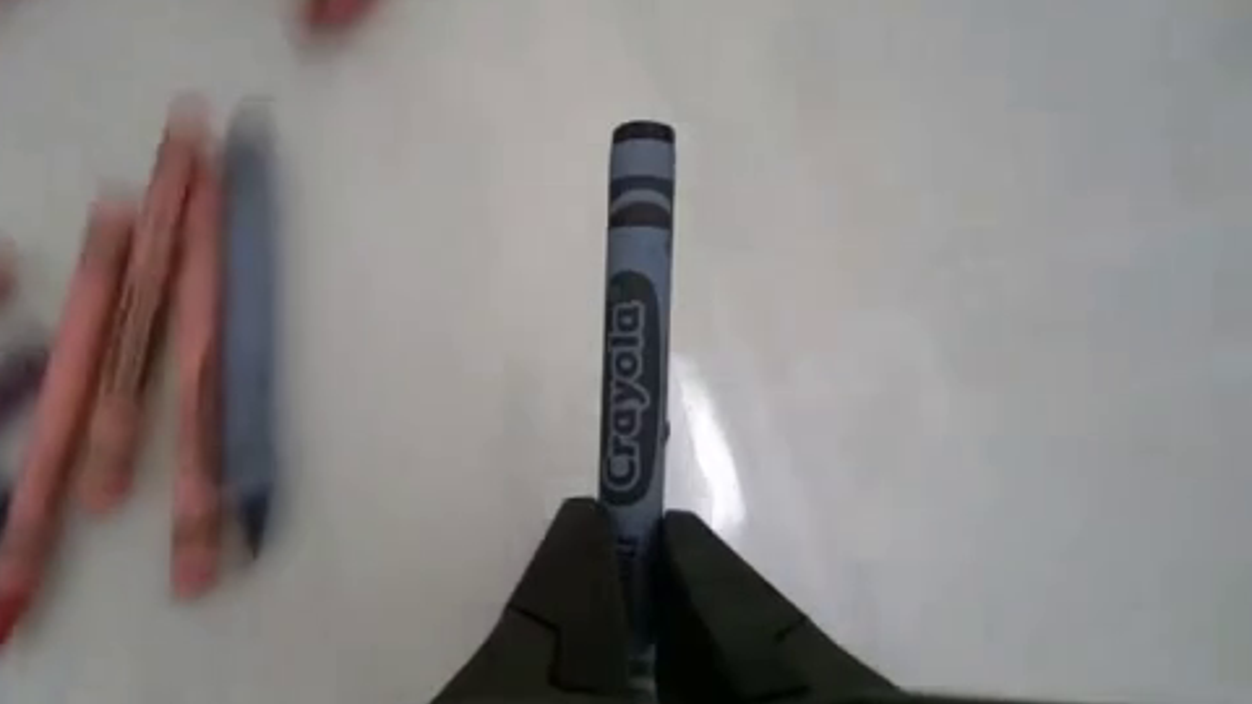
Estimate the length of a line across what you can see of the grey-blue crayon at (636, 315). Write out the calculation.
Real size ~ 5.7 cm
Opposite edges: (627, 605), (643, 123)
Size in pixels = sqrt((643 - 627)**2 + (605 - 123)**2) = 482 px
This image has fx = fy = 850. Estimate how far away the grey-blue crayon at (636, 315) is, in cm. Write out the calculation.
Depth = focal length * real size / size in pixels = 850 * 5.7 / 482 = 10.1 cm
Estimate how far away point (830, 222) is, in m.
0.206
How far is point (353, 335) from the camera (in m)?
0.189
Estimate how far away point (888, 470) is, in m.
0.190
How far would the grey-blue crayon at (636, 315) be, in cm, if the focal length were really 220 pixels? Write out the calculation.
Depth = focal length * real size / size in pixels = 220 * 5.7 / 482 = 2.6 cm
